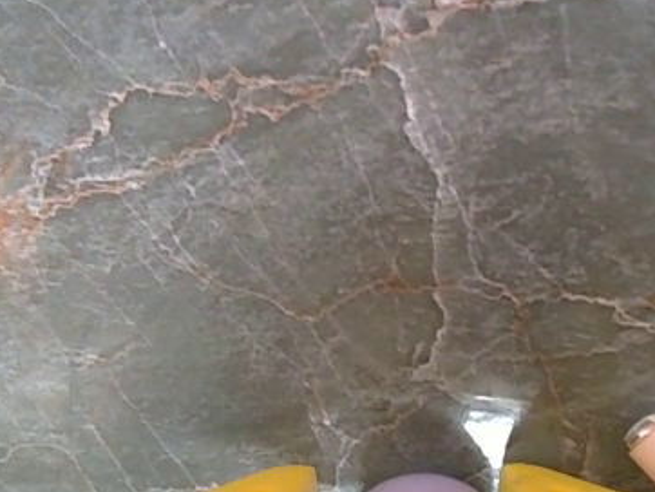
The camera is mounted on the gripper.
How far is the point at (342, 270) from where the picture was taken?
3.5 inches
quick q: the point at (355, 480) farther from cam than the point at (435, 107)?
Yes
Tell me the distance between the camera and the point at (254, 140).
3.4 inches
